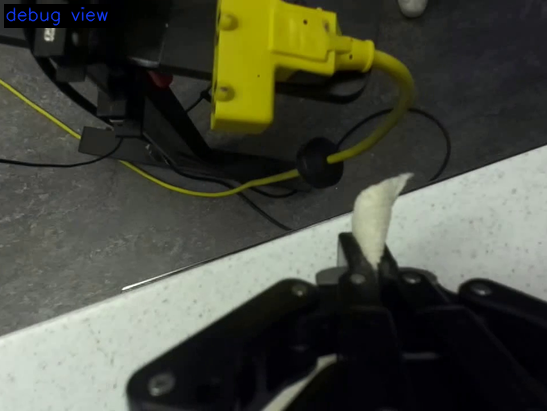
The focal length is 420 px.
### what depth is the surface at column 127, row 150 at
Depth: 1153 mm.

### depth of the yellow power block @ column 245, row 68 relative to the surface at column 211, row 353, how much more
Depth difference is 136 mm.

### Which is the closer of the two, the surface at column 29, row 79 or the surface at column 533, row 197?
Pretty sure it's the surface at column 533, row 197.

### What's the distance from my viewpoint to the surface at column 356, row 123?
It's 1190 mm away.

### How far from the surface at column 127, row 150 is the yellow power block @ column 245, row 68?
About 1001 mm.

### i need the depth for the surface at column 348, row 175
The depth is 1169 mm.

